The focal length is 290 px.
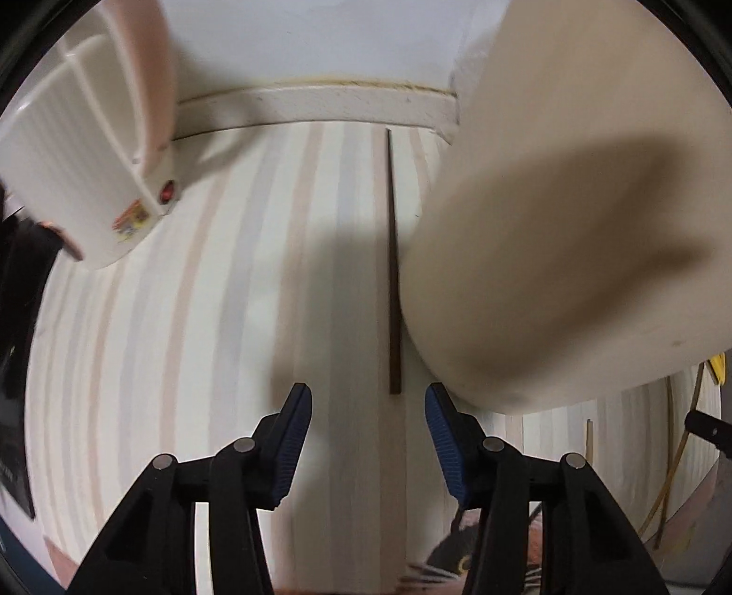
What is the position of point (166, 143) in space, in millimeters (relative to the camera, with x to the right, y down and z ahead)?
(-145, -115, 150)

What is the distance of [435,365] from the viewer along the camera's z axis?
0.15 metres

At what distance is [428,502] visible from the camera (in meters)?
0.14

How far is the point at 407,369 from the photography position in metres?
0.17

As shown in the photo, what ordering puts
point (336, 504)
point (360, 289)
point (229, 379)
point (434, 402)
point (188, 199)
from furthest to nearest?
point (188, 199), point (360, 289), point (229, 379), point (336, 504), point (434, 402)

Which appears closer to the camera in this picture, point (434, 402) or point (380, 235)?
point (434, 402)

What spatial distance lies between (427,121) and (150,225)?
0.937 ft

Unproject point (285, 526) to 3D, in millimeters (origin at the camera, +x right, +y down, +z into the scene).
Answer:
(-47, 131, 123)

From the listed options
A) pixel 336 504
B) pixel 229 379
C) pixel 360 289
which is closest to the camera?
pixel 336 504

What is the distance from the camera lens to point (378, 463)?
0.14 meters

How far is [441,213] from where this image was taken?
0.356 ft

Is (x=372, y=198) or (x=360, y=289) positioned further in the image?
(x=372, y=198)

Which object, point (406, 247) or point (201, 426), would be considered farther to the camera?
point (406, 247)

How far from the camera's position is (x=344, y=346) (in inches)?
6.69

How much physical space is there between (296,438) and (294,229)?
15.1 centimetres

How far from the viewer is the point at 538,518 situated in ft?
0.41

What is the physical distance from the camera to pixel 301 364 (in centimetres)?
16.3

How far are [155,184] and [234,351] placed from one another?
154mm

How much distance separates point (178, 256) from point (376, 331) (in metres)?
0.16

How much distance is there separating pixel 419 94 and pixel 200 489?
13.02 inches

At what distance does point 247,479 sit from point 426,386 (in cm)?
12.3

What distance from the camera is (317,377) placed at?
6.34 inches

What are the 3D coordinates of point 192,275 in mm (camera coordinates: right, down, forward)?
(-125, -17, 181)
